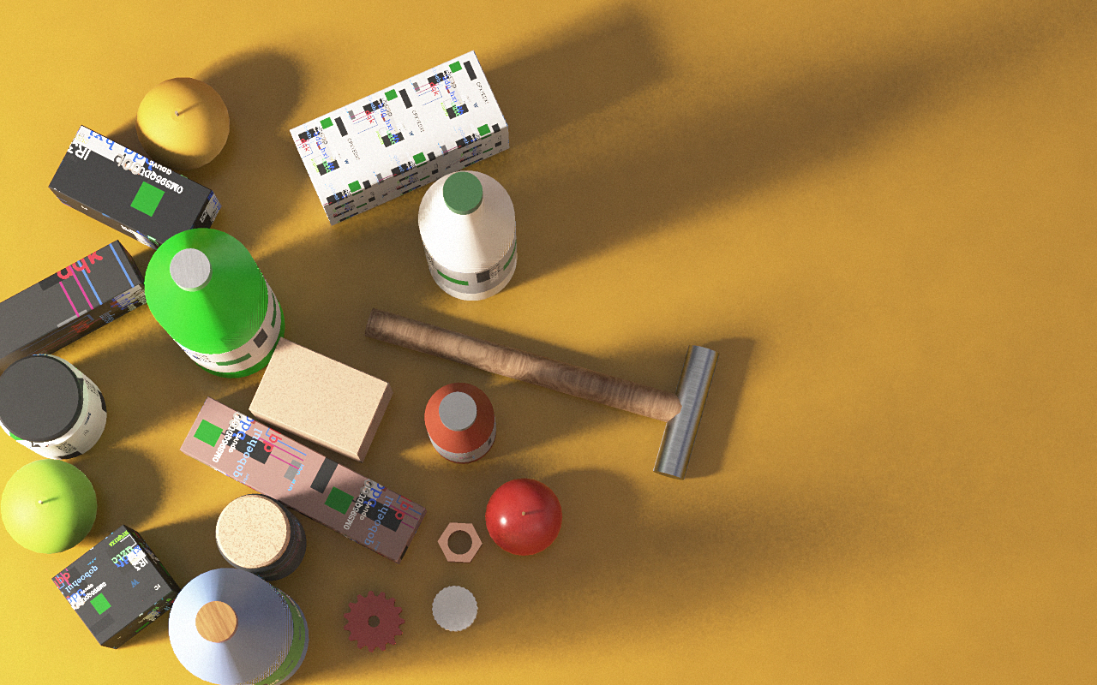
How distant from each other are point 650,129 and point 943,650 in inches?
19.78

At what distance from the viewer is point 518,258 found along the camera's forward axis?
2574 mm

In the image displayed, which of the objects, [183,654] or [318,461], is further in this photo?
[318,461]

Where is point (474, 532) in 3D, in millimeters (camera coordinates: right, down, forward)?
(-62, 157, 2526)

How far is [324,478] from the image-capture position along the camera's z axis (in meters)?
2.51

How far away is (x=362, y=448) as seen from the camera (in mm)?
2494

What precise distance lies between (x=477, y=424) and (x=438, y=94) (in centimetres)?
27.9

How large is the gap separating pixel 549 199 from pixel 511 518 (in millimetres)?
283

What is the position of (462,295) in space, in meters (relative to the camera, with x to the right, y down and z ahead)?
(-0.072, -0.039, 2.547)

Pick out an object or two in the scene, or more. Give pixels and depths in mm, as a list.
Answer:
- bottle (237, 629): 2241 mm
- nut (452, 530): 2526 mm

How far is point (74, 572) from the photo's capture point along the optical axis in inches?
96.37

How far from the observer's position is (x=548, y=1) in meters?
2.60

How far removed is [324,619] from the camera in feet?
8.31

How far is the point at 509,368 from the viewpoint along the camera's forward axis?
8.326 feet

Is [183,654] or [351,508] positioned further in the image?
[351,508]

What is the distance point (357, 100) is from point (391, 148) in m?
0.05

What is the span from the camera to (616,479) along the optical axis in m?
2.55
